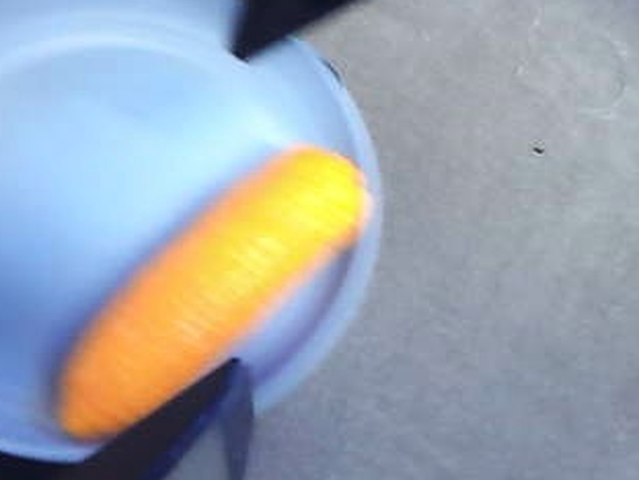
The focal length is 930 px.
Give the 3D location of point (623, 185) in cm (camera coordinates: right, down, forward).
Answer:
(16.0, -2.8, 47.7)

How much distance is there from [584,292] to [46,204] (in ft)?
0.812

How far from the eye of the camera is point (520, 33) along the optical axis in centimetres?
51.3

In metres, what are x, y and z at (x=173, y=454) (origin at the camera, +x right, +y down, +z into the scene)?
(-0.014, 0.021, 0.100)

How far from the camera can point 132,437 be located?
10.4 centimetres

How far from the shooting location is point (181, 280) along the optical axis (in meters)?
0.371

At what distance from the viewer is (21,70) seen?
0.414m

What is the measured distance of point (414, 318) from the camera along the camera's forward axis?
43.7 centimetres

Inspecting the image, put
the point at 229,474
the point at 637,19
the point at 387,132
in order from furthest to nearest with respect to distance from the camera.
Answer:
the point at 637,19 > the point at 387,132 > the point at 229,474

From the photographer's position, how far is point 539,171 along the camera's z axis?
1.566ft

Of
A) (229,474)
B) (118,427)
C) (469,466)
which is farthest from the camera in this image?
(469,466)

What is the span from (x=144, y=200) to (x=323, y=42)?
0.496 feet

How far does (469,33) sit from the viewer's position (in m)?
0.510

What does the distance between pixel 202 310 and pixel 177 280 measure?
0.015m

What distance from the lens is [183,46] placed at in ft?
1.402

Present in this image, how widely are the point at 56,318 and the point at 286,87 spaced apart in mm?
136

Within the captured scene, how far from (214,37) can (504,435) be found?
221 mm

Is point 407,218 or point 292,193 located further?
point 407,218

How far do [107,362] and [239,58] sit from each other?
0.139m

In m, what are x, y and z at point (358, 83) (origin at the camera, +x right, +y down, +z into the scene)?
(0.020, -0.083, 0.490)

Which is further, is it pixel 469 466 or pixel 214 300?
pixel 469 466

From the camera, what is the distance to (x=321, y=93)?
41.7 cm

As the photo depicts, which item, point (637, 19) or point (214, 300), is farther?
point (637, 19)
